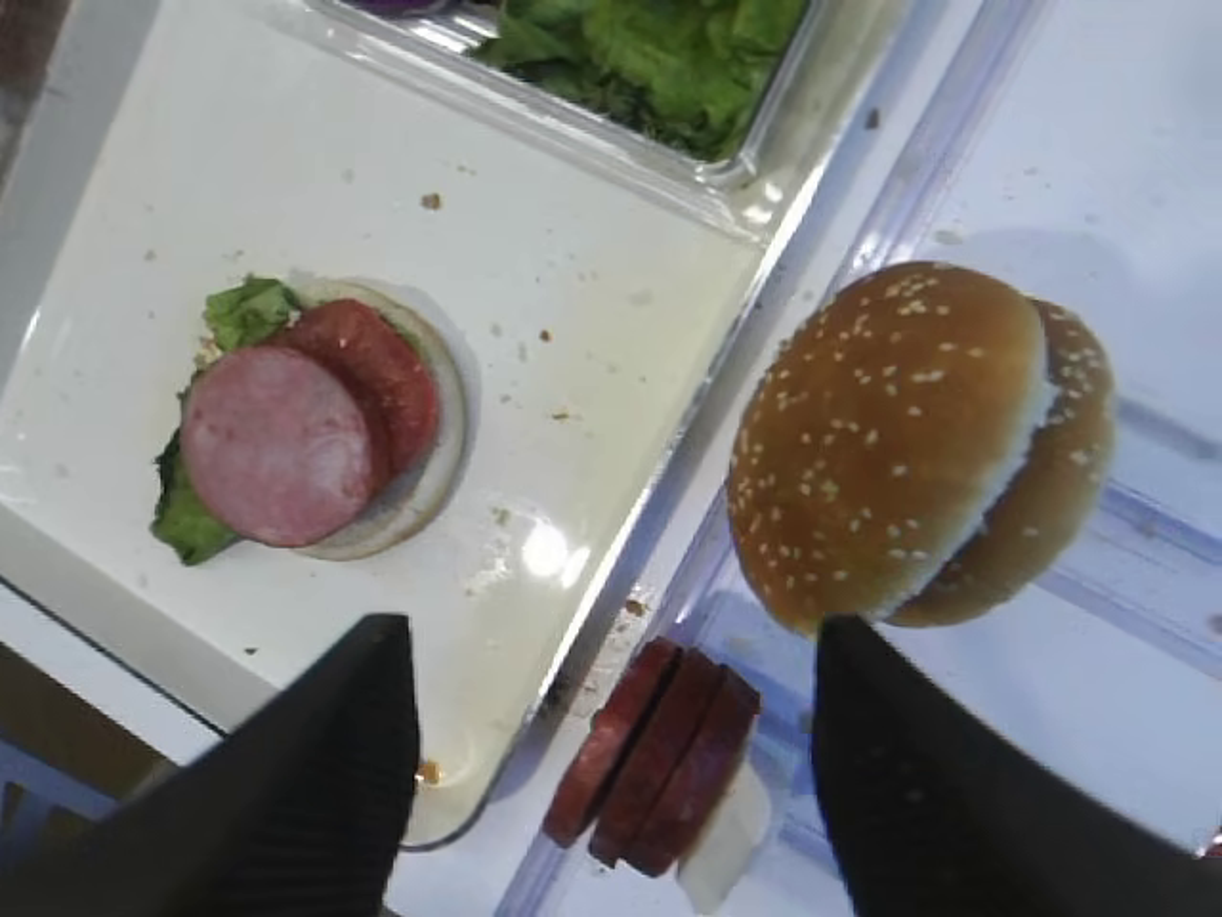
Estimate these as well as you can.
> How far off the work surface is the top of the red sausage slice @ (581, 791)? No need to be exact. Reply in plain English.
It reaches 0.06 m.
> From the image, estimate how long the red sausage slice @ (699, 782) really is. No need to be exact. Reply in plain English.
My estimate is 0.06 m.
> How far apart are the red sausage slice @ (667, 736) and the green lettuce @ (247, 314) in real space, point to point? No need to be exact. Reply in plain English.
That's roughly 0.19 m.
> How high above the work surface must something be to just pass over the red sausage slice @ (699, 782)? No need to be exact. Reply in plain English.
Its top is 0.06 m up.
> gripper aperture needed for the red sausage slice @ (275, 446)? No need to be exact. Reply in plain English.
Roughly 0.06 m.
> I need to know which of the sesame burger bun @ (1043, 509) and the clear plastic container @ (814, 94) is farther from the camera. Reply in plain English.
The clear plastic container is deeper.
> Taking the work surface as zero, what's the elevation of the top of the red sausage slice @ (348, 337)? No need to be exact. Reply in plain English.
It reaches 0.03 m.
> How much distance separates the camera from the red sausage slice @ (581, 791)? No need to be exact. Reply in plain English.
0.24 m.
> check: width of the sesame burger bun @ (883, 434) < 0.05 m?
Nope.
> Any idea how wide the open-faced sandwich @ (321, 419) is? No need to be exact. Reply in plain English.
0.09 m wide.
